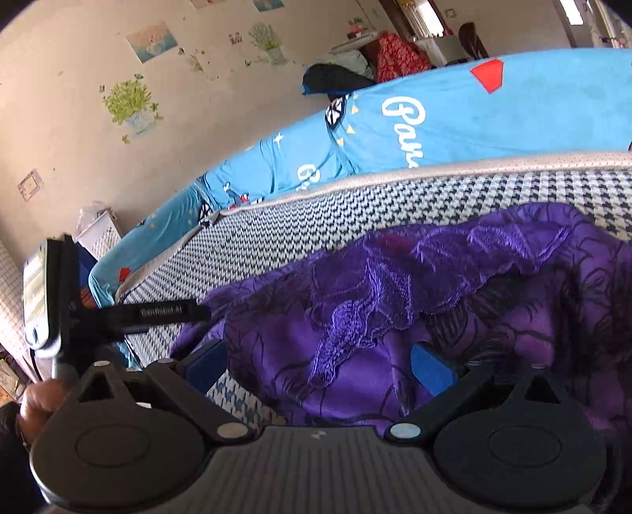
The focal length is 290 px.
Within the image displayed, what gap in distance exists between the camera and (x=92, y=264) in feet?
3.832

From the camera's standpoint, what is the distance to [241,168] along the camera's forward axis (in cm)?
86.8

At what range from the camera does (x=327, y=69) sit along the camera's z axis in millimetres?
1761

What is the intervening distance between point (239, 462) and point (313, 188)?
2.211 ft

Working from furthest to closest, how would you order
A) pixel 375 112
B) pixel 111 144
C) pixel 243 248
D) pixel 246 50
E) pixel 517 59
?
pixel 246 50 → pixel 111 144 → pixel 243 248 → pixel 375 112 → pixel 517 59

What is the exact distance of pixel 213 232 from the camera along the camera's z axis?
0.896 m

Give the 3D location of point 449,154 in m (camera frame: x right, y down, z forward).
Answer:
(0.222, -0.202, 0.435)

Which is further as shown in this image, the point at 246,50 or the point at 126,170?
the point at 246,50

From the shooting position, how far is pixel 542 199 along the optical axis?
269 millimetres

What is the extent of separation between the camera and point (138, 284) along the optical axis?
864 mm

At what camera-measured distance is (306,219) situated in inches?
22.75

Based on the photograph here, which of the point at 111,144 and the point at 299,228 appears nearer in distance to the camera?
the point at 299,228

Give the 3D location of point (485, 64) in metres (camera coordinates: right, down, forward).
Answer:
(0.266, -0.333, 0.320)

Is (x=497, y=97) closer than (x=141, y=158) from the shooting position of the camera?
Yes

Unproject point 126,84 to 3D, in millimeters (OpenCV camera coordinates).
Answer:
(-1268, -1257, 1333)

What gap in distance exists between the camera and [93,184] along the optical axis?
4.482ft

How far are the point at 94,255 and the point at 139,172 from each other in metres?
0.670

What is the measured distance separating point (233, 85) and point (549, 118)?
2121mm

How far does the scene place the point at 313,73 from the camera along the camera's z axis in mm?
1809

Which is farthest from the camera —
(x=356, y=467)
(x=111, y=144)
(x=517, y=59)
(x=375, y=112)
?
(x=111, y=144)

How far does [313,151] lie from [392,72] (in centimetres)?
148.7

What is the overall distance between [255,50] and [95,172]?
151.7 cm

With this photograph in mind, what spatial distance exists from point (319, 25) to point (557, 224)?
3.042 meters
